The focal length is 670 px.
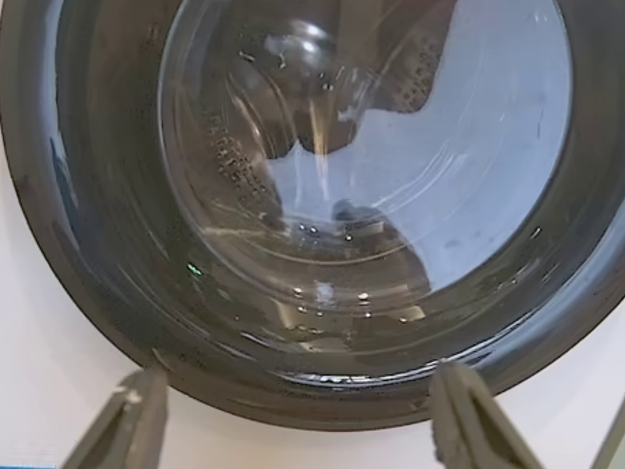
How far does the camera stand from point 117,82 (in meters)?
0.447

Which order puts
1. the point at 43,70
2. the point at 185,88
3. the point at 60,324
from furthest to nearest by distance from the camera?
1. the point at 60,324
2. the point at 185,88
3. the point at 43,70

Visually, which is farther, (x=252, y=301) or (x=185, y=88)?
(x=252, y=301)

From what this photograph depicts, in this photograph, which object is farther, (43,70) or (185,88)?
(185,88)

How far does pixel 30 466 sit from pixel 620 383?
55.3cm

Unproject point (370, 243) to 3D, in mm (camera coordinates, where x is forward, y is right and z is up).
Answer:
(549, 47, -8)

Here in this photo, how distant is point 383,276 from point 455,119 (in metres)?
0.135

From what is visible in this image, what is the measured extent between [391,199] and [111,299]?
0.744 feet

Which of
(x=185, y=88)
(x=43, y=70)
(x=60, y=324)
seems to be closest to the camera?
(x=43, y=70)

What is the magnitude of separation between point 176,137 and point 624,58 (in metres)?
0.319

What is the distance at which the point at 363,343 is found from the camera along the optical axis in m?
0.548

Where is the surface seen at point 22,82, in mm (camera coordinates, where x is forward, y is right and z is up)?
(419, -176, 92)

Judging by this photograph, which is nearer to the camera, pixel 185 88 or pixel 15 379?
pixel 185 88

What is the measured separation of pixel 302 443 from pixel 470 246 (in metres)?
0.236

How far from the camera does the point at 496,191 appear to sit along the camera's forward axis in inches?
20.99

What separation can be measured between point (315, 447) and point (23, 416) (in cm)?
25.6

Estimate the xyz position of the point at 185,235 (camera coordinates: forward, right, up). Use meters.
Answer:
(0.506, -0.095, -0.001)

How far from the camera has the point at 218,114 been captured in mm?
490

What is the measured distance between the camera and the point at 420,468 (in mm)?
637

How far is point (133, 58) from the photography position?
0.446 metres

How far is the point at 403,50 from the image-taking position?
1.618 feet

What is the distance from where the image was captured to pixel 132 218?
0.483m

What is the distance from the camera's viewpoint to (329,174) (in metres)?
0.525
